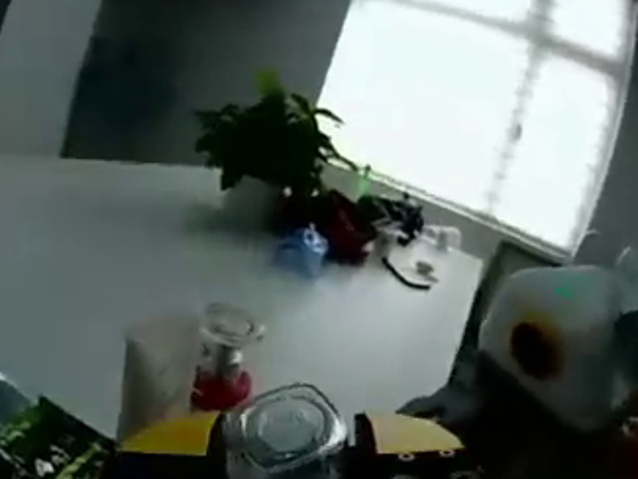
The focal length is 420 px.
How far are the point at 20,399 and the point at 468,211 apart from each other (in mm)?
2321

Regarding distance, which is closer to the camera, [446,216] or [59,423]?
[59,423]

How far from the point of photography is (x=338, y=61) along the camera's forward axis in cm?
250.4

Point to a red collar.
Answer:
[220, 391]

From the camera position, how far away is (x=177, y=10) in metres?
2.69

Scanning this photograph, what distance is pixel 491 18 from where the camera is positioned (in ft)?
7.03

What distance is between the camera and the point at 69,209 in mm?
718

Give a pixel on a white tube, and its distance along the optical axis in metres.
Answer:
(156,372), 0.157 metres

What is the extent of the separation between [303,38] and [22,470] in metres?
2.71

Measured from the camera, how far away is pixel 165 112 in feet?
9.24

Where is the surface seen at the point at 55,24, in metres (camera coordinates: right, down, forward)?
(-1.679, -1.420, 2.042)

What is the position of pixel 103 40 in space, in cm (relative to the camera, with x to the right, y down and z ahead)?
(-176.7, -168.1, 284.3)

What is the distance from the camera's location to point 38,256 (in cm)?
50.3

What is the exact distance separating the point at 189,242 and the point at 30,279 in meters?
0.36

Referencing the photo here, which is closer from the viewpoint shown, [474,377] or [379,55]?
[474,377]

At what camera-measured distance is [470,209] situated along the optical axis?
2.33 m

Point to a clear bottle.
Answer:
(289, 468)

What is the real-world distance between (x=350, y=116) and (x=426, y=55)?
62.5 centimetres

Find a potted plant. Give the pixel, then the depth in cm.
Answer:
[273, 138], 99.5 cm

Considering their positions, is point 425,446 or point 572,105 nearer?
point 425,446

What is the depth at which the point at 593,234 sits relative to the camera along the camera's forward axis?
6.649 feet
